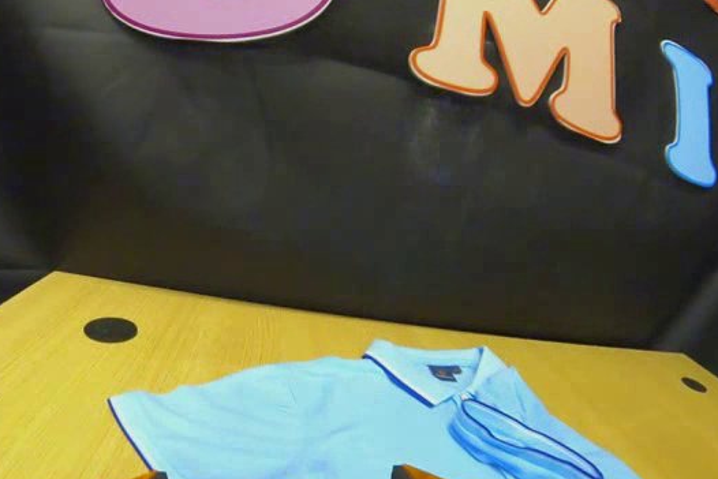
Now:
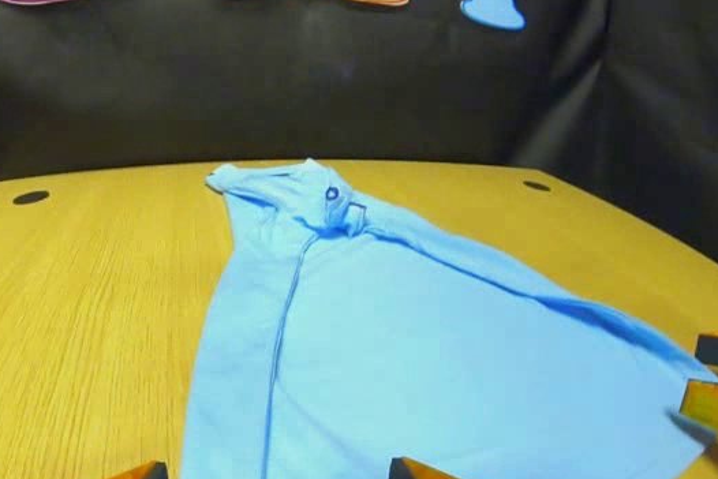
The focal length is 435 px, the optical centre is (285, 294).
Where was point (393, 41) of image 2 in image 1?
[595, 190]
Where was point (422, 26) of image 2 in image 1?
[628, 175]
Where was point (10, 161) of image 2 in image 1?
[86, 249]
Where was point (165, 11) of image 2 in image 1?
[338, 91]
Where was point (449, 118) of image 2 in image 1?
[624, 290]
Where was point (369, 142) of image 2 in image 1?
[540, 314]
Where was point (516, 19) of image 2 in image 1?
[710, 174]
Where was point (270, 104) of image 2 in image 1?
[447, 251]
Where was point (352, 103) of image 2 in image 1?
[537, 263]
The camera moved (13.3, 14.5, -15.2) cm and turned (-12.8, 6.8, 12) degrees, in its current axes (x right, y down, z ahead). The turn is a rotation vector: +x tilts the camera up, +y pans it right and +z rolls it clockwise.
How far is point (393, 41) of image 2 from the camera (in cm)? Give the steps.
Same point in image 1: (595, 190)
Lens distortion: too large to triangulate
Depth by eye ~ 61.9 cm
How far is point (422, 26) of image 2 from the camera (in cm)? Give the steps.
Same point in image 1: (628, 175)
Lens distortion: too large to triangulate
Depth by eye ~ 60.8 cm
